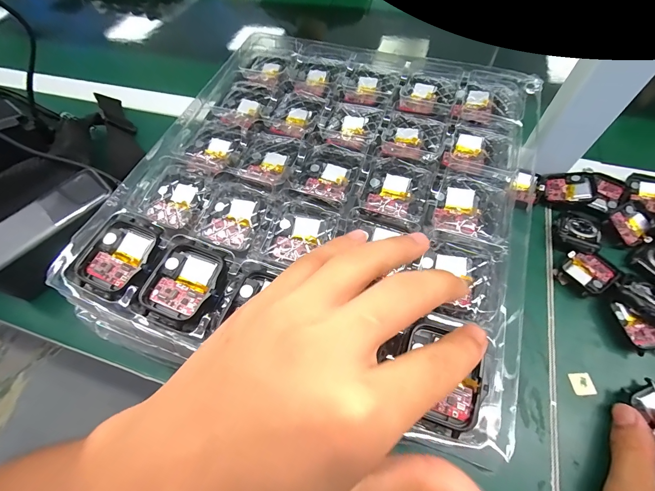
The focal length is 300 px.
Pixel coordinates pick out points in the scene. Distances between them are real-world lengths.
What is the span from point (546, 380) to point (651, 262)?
0.150 m

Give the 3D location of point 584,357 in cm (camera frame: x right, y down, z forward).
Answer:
(20.7, 9.0, 24.4)

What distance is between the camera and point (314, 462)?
0.085 m

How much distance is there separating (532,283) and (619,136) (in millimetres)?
936

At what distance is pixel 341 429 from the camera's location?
86mm

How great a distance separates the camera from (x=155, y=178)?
228mm

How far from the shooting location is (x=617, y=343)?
24.7cm

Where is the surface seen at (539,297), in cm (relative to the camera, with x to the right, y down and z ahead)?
(18.5, 4.5, 26.5)

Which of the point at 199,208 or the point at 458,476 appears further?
the point at 199,208

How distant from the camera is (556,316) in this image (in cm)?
26.1

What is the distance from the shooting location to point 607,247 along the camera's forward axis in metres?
0.285

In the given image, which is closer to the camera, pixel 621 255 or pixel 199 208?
pixel 199 208

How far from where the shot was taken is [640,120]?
82.1 centimetres

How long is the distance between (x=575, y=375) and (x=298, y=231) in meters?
0.242

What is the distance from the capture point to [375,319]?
0.111m

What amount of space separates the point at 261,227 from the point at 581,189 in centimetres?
31.3

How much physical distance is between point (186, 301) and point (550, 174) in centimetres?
35.8

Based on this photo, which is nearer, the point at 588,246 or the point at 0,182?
the point at 588,246

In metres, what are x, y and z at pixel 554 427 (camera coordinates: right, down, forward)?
(0.166, 0.133, 0.222)

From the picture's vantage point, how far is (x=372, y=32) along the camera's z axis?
1.162m

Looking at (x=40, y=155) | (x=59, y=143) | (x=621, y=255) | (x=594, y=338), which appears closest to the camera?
(x=594, y=338)

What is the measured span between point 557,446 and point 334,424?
22.6cm

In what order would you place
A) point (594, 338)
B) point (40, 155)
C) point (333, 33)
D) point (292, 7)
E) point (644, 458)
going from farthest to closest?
1. point (333, 33)
2. point (292, 7)
3. point (40, 155)
4. point (594, 338)
5. point (644, 458)
